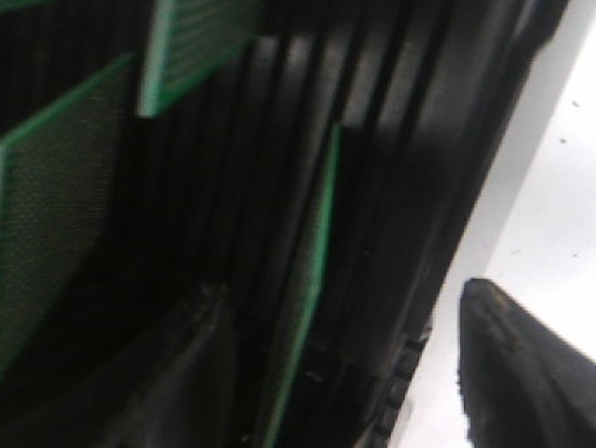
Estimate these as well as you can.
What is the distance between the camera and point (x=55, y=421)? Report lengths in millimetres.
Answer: Approximately 73 millimetres
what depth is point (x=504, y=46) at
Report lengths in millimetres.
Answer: Approximately 131 millimetres
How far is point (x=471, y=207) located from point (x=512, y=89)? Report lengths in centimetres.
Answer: Approximately 3.1 centimetres
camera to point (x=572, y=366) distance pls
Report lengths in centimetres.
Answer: Approximately 8.6 centimetres
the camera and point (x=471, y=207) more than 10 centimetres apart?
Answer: Yes
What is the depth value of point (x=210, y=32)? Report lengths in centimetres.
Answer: Approximately 11.8 centimetres
